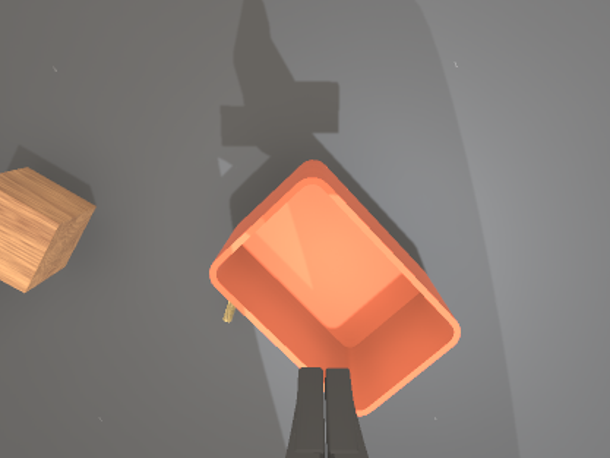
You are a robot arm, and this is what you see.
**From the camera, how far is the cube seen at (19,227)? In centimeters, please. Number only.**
22.7

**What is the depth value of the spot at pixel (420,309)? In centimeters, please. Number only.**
25.4

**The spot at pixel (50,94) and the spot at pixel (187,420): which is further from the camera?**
spot at pixel (187,420)

